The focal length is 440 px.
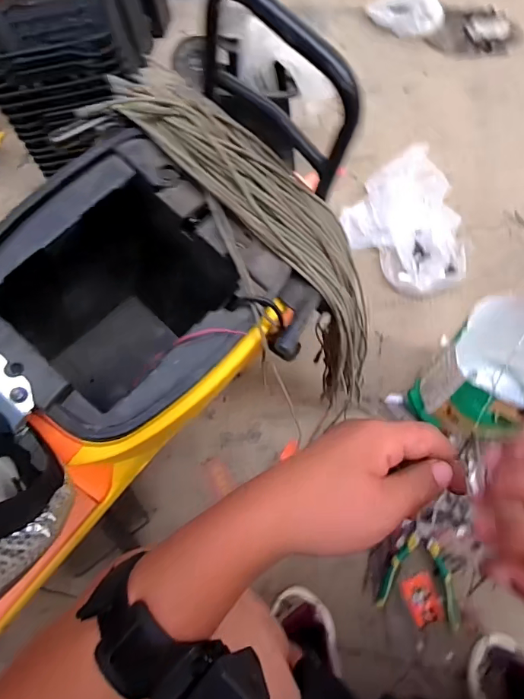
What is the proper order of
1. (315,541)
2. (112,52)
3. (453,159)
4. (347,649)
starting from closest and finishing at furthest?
(315,541)
(347,649)
(112,52)
(453,159)

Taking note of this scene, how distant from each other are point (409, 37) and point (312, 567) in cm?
176.1

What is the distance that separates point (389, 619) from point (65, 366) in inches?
27.15

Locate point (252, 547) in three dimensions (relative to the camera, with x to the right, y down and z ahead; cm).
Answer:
(-0.5, 10.8, 25.0)

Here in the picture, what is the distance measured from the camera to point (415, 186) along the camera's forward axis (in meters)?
1.170

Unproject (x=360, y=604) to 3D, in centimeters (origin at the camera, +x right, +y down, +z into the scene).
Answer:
(17.8, 45.3, 81.1)

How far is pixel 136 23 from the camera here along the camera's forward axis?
5.055 feet

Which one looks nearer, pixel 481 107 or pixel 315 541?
pixel 315 541

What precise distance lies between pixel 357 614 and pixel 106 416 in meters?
0.643

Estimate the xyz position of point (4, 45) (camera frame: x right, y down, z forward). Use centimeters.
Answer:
(-61.8, -73.1, 104.1)

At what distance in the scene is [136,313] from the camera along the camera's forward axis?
2.332 feet

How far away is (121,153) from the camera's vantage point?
462mm

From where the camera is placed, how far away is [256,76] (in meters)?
1.059

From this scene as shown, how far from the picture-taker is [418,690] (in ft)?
2.457

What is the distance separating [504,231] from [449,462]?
1064 millimetres

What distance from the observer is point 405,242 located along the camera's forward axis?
109.8 cm

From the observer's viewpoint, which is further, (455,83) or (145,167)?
(455,83)

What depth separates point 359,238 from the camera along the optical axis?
44.07 inches

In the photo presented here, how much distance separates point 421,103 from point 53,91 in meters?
1.084

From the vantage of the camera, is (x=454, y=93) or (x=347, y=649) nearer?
(x=347, y=649)

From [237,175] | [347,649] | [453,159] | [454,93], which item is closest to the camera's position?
[237,175]

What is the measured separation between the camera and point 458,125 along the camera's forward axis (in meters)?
1.358

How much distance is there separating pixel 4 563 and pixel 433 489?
0.240 metres
